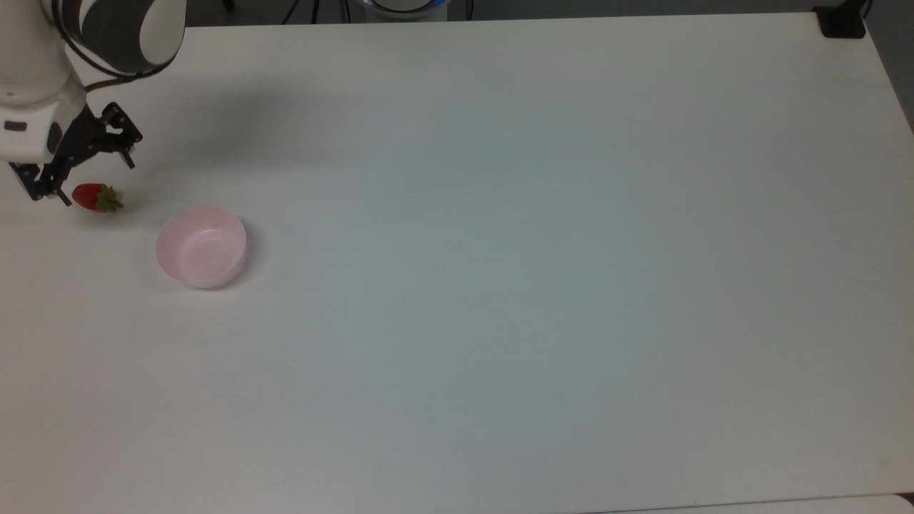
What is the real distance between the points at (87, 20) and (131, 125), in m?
0.222
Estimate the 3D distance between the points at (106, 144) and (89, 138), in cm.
5.3
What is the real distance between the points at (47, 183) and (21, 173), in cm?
5.4
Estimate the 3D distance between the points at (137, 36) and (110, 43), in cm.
2.6
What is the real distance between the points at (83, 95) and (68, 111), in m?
0.037
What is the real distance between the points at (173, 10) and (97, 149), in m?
0.253
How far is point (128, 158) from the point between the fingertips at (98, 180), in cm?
5.3
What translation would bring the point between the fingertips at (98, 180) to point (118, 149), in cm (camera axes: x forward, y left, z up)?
-3.2, -4.4, 3.6
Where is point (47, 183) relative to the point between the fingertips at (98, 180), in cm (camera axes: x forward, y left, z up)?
-6.4, 2.7, -1.1
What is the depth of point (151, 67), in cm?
65.3
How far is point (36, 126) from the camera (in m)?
0.660
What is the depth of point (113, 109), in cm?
79.5
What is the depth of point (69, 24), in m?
0.623
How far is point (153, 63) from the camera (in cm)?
64.8
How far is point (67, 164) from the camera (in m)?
0.774
